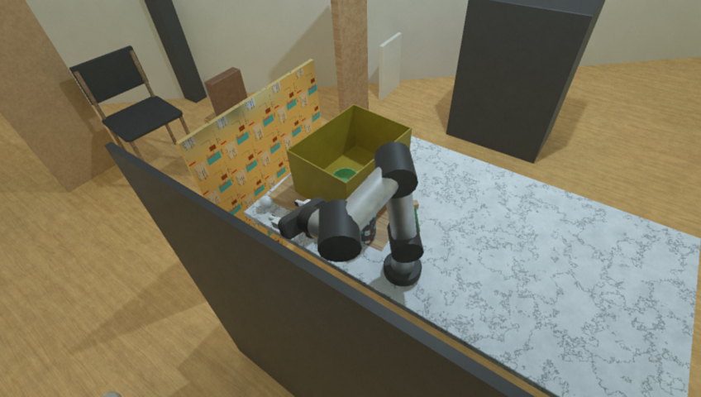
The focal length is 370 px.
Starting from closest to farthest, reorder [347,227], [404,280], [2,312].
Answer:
[347,227] → [404,280] → [2,312]

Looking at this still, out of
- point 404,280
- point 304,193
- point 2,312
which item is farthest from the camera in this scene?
point 2,312

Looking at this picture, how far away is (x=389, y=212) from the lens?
3.306ft

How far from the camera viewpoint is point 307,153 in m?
1.490

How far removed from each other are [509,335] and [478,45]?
6.710ft

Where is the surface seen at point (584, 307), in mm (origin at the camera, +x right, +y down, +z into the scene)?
(718, 334, 1130)

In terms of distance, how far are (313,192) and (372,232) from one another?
299 millimetres

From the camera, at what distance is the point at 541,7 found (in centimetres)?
214.0

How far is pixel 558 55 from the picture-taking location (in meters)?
2.237

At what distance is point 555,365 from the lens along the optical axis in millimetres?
1015

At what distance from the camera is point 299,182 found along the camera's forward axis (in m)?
1.472

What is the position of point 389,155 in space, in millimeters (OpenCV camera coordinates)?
(95, -103, 891)

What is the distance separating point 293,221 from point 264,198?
1.941ft

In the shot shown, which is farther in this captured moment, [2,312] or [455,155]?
[2,312]

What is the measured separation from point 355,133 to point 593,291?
1.093 m

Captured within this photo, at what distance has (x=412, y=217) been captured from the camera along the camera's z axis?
3.338 feet

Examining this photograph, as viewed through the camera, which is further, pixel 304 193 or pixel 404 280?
pixel 304 193

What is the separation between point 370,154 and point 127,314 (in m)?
1.642

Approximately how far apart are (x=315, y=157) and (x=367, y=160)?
0.828 ft

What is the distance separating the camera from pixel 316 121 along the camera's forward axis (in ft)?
6.856

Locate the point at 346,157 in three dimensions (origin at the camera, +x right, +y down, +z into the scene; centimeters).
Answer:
(-1.7, -18.8, 168.4)

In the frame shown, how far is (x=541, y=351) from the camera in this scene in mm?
1043

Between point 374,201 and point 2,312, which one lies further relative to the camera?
point 2,312
